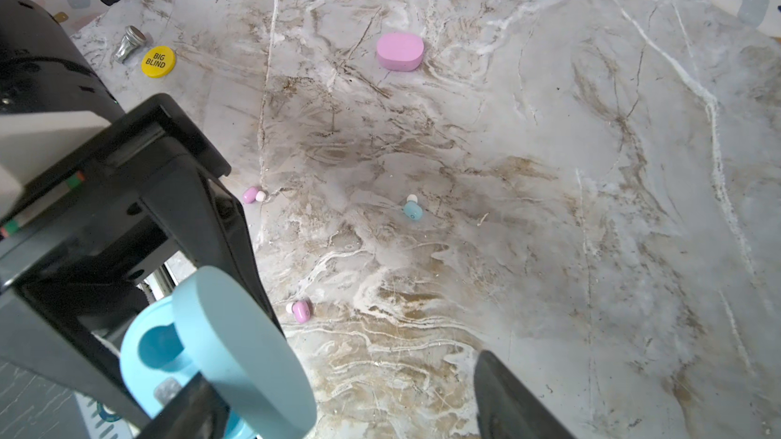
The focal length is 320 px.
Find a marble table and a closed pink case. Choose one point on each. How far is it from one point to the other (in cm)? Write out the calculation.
Marble table: pixel (544, 155), depth ~ 35.9 cm
Closed pink case: pixel (399, 50), depth ~ 39.5 cm
Offset in the image plane ~ 20.3 cm
Depth offset = 39.5 - 35.9 = 3.6 cm
Straight-line distance = sqrt(offset in the image plane**2 + depth offset**2) = sqrt(20.3**2 + 3.6**2) = 20.6 cm
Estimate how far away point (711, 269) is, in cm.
30.6
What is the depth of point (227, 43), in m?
0.463
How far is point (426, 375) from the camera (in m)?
0.309
